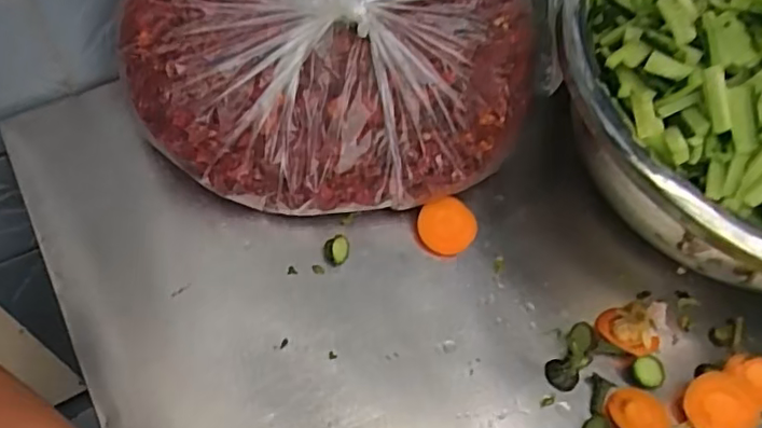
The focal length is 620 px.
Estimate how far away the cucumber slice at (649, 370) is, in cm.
41.4
